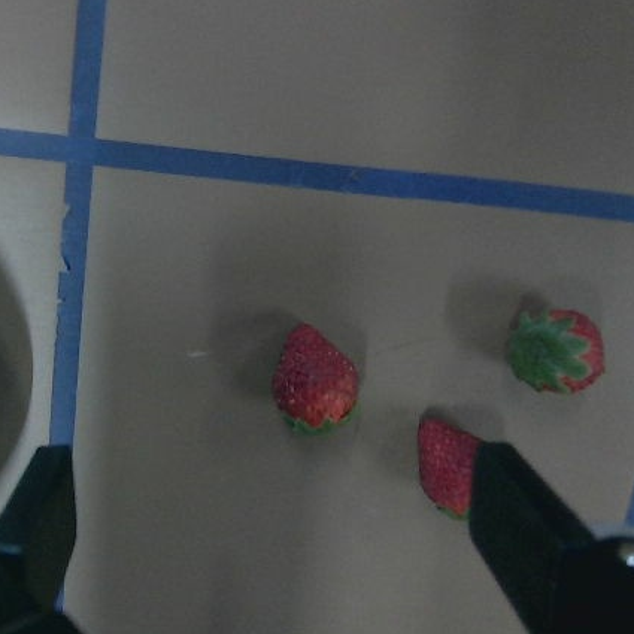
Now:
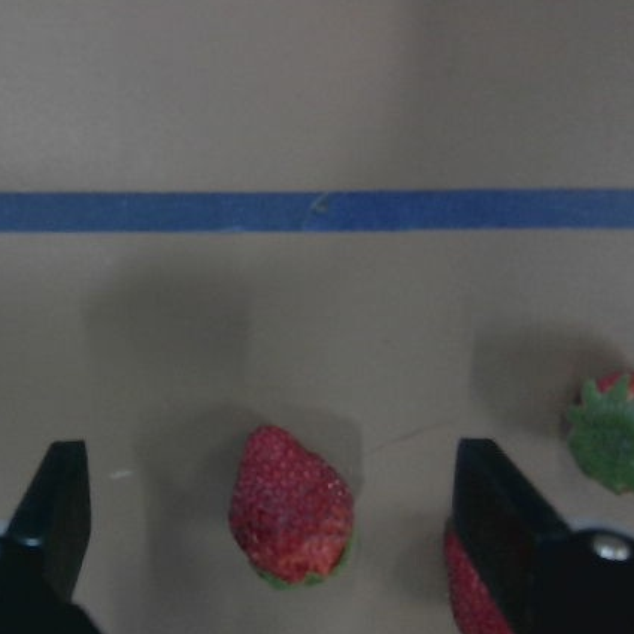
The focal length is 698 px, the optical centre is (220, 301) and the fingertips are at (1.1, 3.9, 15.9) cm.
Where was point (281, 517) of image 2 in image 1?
[311, 376]
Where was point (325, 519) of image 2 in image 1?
[340, 381]
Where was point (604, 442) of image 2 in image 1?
[530, 350]
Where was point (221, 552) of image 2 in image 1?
[262, 412]
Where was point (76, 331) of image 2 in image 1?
[182, 246]
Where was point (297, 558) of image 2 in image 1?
[319, 405]
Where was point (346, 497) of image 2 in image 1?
[355, 372]
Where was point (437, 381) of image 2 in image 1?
[423, 307]
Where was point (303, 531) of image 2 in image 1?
[325, 386]
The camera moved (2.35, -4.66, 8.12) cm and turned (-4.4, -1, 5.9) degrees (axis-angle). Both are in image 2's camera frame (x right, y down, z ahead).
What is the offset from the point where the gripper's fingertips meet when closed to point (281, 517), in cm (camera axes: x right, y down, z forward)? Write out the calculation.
Same point in image 1: (311, 376)
Lens distortion: small
Without the rotation = (311, 376) rotated by (4.4, 1, -5.9) degrees = (327, 312)
Disparity in y = 312 - 517 = -205 px
Pixels from centre = 312 - 301 = 11 px
Depth = (focal length * move down - pixels from centre * move ahead) / disparity = (698 * (-4.66) - 11 * 8.12) / (-205) = (-3252.68 - 89.32) / (-205) = -3342 / (-205) = 16.3 cm
Right of the camera = (x - centre x) * depth / focal length = (281 - 220) * 16.3 / 698 = 1.4 cm
Down from the camera = (y - centre y) * depth / focal length = (517 - 301) * 16.3 / 698 = 5.0 cm
Offset = (right, down, depth) - fingertips = (1.4, 5.0, 16.3) - (1.1, 3.9, 15.9) = (0.3, 1.1, 0.4) cm
Is that point where the fingertips would close? maybe
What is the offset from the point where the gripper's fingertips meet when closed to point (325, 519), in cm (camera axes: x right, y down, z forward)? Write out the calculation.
Same point in image 1: (340, 381)
Lens distortion: small
Without the rotation = (340, 381) rotated by (4.4, 1, -5.9) degrees = (357, 314)
Disparity in y = 314 - 519 = -205 px
Pixels from centre = 314 - 301 = 13 px
Depth = (focal length * move down - pixels from centre * move ahead) / disparity = (698 * (-4.66) - 13 * 8.12) / (-205) = (-3252.68 - 105.56) / (-205) = -3358.24 / (-205) = 16.4 cm
Right of the camera = (x - centre x) * depth / focal length = (325 - 220) * 16.4 / 698 = 2.5 cm
Down from the camera = (y - centre y) * depth / focal length = (519 - 301) * 16.4 / 698 = 5.1 cm
Offset = (right, down, depth) - fingertips = (2.5, 5.1, 16.4) - (1.1, 3.9, 15.9) = (1.4, 1.2, 0.5) cm
Is that point where the fingertips would close? maybe
